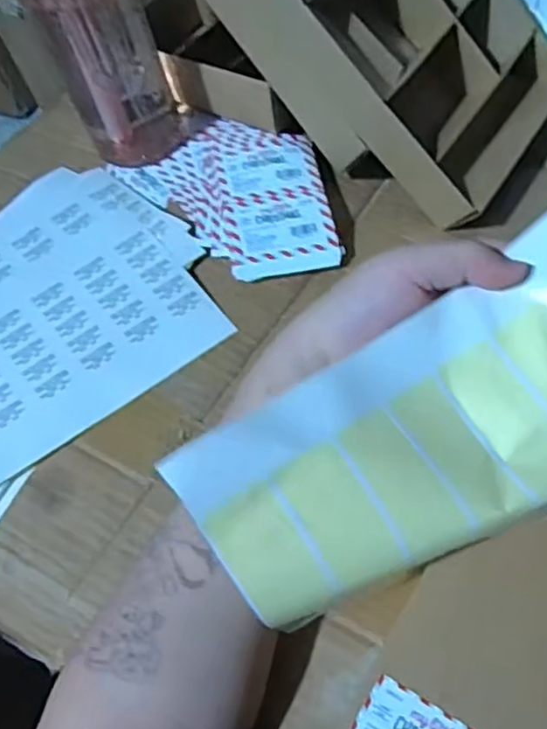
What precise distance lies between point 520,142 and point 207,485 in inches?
14.89

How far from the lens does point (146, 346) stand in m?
0.45

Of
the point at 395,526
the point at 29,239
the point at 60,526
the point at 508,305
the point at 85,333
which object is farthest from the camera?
the point at 29,239

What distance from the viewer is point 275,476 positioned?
259 millimetres

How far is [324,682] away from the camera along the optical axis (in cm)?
31.9

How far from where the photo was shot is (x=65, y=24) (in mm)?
499

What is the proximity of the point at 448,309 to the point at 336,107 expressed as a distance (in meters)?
0.22

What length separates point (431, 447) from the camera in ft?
0.93

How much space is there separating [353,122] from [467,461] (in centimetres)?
27.9

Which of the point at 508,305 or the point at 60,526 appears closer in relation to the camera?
the point at 508,305

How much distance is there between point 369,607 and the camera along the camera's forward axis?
1.090ft

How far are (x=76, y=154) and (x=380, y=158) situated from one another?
268 mm

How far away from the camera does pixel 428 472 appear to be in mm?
276

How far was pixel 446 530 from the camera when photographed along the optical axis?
10.51 inches

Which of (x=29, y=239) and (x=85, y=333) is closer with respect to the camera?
(x=85, y=333)

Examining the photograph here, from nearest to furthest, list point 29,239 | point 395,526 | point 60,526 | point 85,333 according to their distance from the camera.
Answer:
point 395,526 → point 60,526 → point 85,333 → point 29,239

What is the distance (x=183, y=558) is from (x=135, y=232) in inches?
10.79

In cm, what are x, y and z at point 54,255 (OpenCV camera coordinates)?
(-15.1, -7.2, 50.6)

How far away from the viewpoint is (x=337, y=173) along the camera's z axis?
20.25 inches

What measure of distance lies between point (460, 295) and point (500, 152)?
0.740 feet

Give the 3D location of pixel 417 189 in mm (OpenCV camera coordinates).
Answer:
(104, -121, 474)

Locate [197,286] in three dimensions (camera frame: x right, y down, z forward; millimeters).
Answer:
(-49, -51, 476)

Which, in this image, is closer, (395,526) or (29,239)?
(395,526)
